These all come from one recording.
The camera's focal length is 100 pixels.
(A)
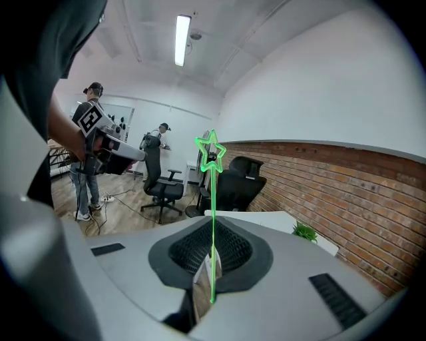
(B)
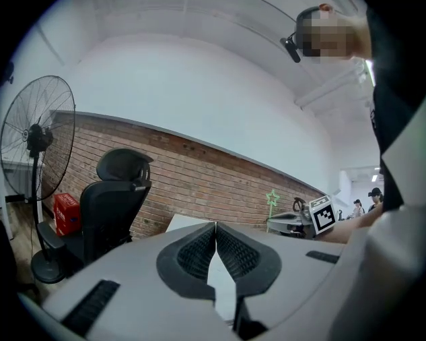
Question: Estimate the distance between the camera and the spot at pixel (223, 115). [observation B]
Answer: Its depth is about 0.90 metres.

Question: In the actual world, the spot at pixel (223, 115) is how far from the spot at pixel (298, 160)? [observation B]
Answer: Roughly 1.17 metres.

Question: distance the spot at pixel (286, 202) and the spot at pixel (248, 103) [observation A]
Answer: Estimated: 1.66 metres.

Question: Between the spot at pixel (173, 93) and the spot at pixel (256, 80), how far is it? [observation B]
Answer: 1.16 metres

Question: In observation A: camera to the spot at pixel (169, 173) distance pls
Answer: The camera is 2.78 metres from the spot at pixel (169, 173).

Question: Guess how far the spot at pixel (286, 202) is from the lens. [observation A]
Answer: Close to 0.84 metres.

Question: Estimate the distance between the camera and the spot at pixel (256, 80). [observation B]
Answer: Close to 1.08 metres.

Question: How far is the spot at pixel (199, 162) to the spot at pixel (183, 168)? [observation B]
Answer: I'd say 0.17 metres.

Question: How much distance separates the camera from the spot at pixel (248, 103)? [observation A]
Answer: The spot at pixel (248, 103) sits about 1.56 metres away.

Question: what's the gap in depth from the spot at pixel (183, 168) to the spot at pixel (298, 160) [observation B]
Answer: The spot at pixel (298, 160) is farther by 0.27 metres.

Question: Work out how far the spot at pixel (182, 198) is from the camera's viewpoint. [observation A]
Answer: It's roughly 2.12 metres from the lens.

